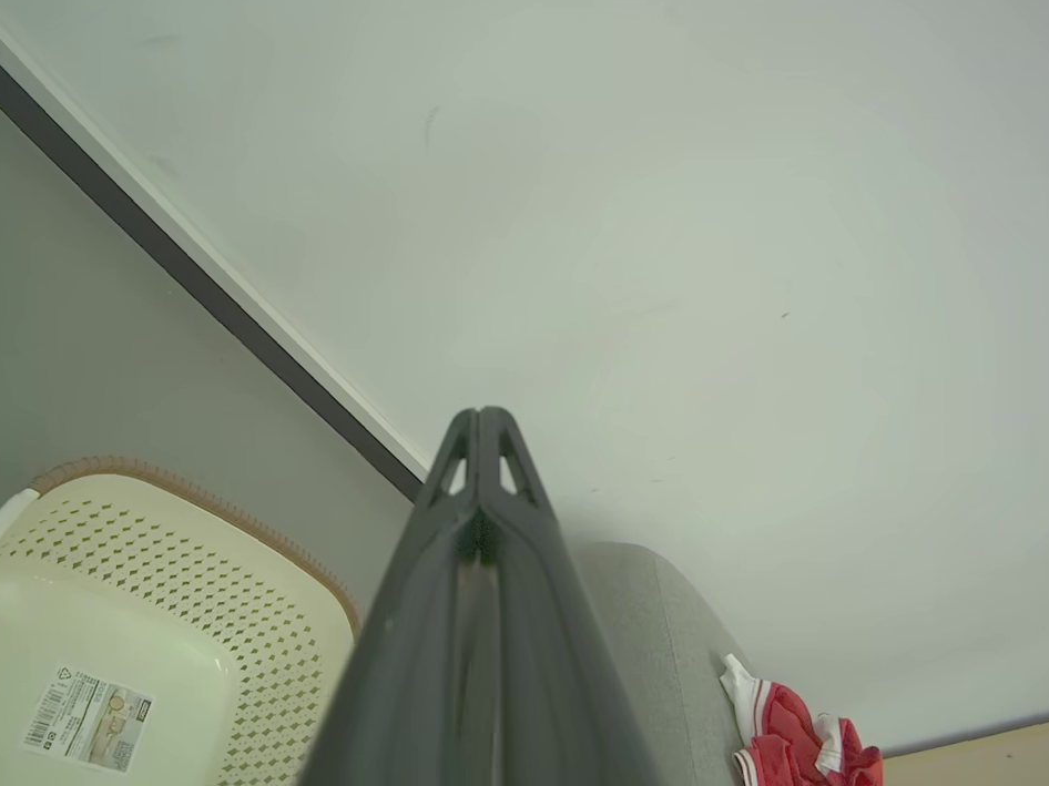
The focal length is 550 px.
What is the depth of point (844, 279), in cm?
57.3
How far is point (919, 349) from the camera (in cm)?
61.8
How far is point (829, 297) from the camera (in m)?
0.59
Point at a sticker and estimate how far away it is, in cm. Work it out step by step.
Pixel: (89, 717)
Endpoints: (38, 704), (139, 740)
Span in the image = √((139 − 38)² + (740 − 704)²) = 107 px
Actual span ≈ 7.7 cm
Depth = focal length × actual span / span in the image = 550 × 7.7 / 107 = 39.6 cm
